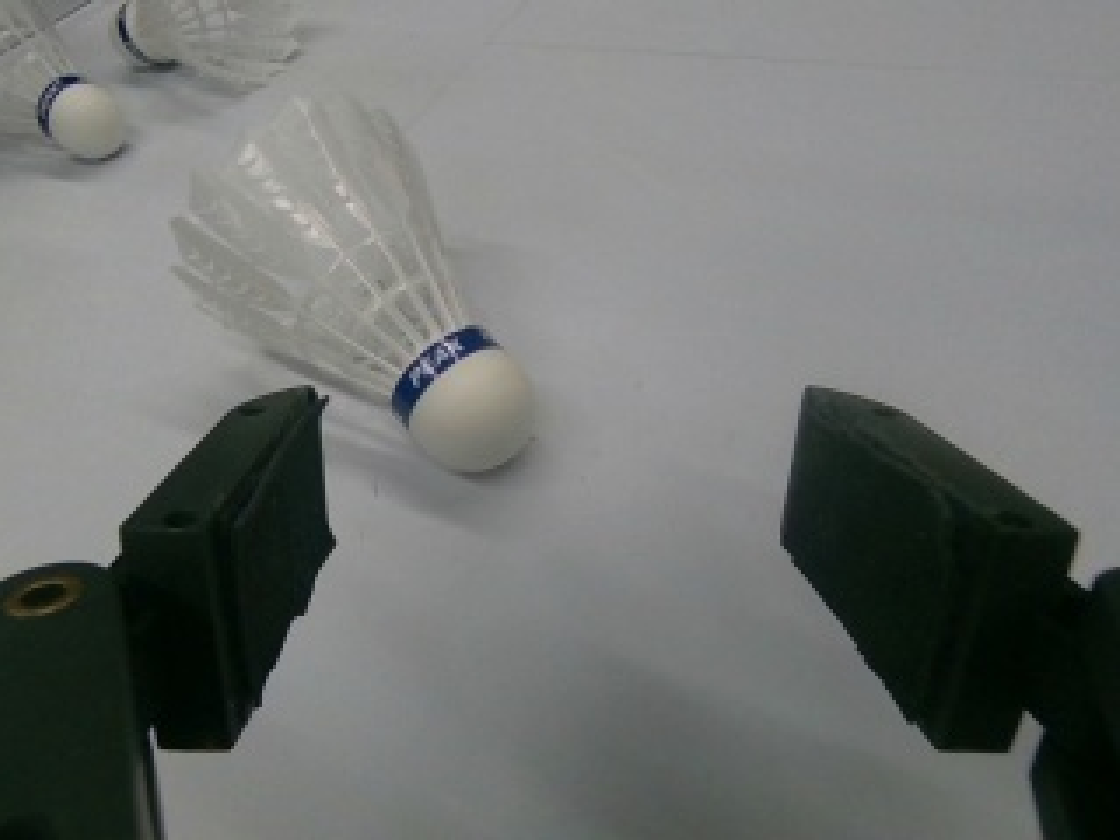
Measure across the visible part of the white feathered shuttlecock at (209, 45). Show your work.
Actual size ≈ 7.3 cm
Endpoints: (117, 45), (295, 45)
Size in pixels = 295 − 117 = 178 px
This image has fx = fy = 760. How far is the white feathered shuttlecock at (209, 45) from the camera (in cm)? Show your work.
Depth = focal length × actual size / size in pixels = 760 × 7.3 / 178 = 31.2 cm
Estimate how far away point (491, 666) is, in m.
0.134
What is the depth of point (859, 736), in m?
0.117
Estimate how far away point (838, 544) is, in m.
0.090
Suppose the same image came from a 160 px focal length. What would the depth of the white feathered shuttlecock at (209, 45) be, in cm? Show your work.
Depth = focal length × actual size / size in pixels = 160 × 7.3 / 178 = 6.6 cm
